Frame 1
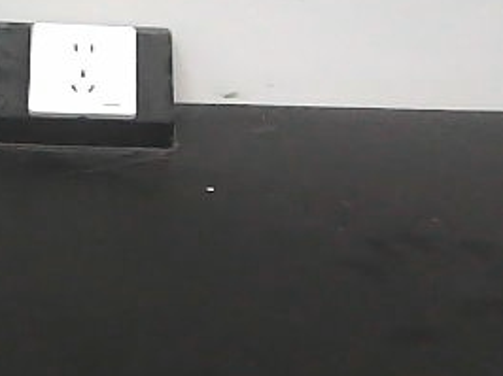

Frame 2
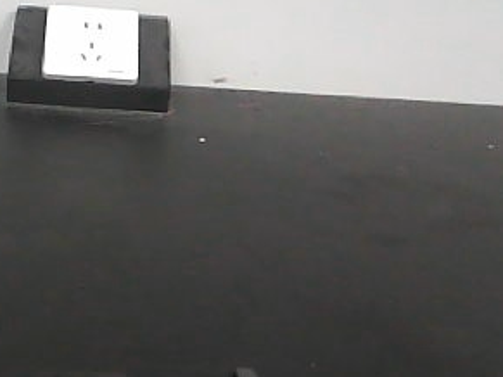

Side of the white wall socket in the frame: left.
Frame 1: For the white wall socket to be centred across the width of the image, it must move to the right.
